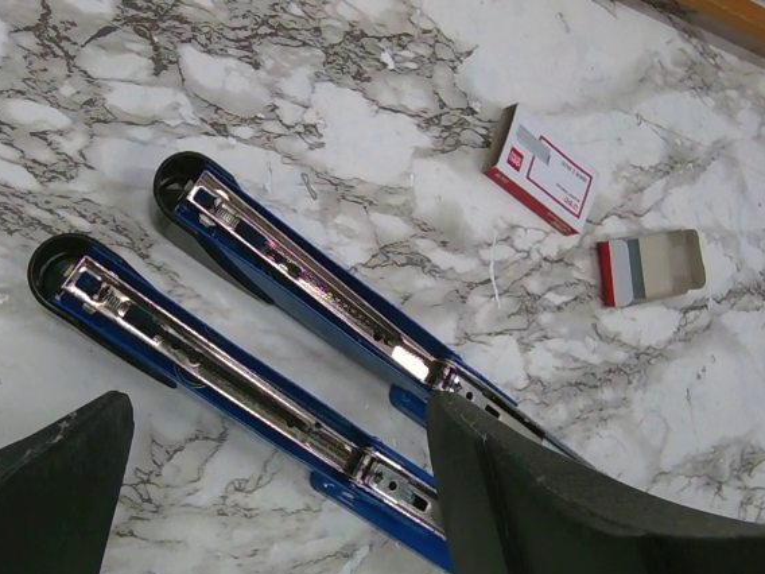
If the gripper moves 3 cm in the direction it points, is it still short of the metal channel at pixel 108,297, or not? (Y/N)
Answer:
Y.
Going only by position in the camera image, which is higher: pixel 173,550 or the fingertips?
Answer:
The fingertips.
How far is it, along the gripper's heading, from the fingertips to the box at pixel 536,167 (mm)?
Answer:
About 175 mm.
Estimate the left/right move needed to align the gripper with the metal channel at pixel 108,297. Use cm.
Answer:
5.9 cm left.
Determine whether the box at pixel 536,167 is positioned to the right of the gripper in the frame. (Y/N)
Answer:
Y.
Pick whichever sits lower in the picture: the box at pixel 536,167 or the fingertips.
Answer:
The fingertips.
